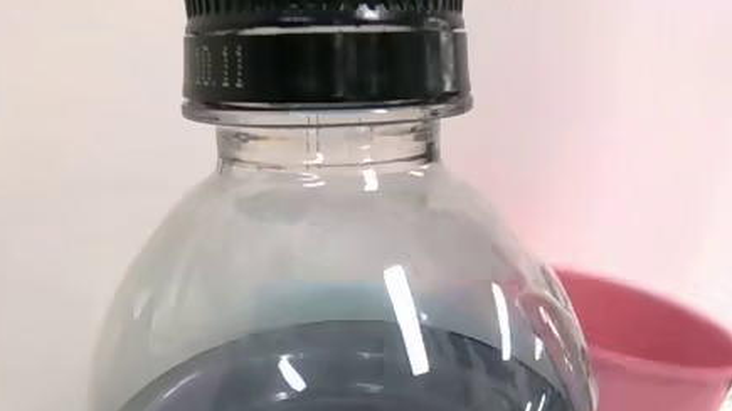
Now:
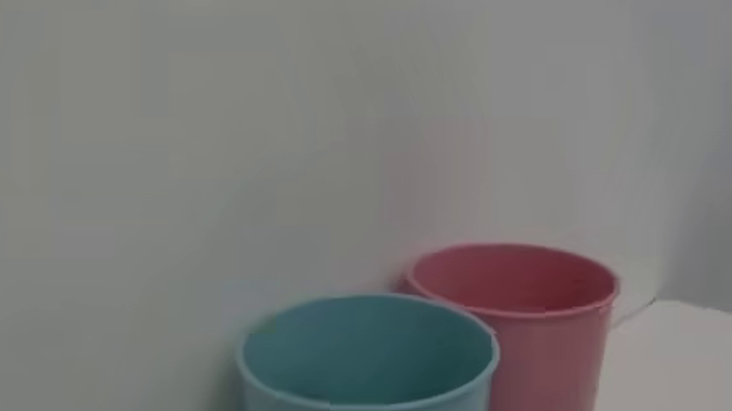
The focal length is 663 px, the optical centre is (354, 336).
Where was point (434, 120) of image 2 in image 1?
[552, 133]
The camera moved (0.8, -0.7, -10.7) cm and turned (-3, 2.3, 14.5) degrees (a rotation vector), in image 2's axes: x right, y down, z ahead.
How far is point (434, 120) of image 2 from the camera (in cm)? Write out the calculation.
Same point in image 1: (552, 133)
Lens distortion: small
Corrected for the turn = (552, 133) rotated by (3, -2.3, -14.5) degrees = (465, 56)
Disparity in y = 56 - 120 = -64 px
Pixels from centre = 56 - 336 = -280 px
Depth = (focal length * move down - pixels from centre * move ahead) / disparity = (663 * (-0.7) - (-280) * (-10.7)) / (-64) = (-464.1 - 2996) / (-64) = -3460.1 / (-64) = 54.1 cm
